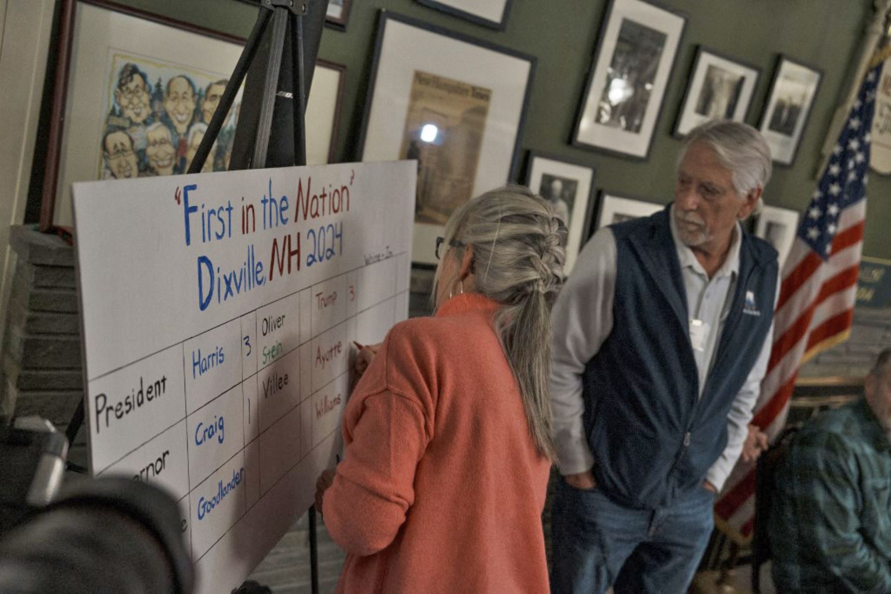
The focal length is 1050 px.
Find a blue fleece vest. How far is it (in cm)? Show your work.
Location: (664, 369)
Edge pixels: (634, 505), (667, 208)
Size in pixels = sqrt((667 - 634)^2 + (505 - 208)^2) = 299 px
Physical size: about 62.3 cm
Distance = focal length * physical size / size in pixels = 1050 * 62.3 / 299 = 218.8 cm
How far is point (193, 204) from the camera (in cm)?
145.0
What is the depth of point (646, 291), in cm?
216.8
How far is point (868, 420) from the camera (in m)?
2.64
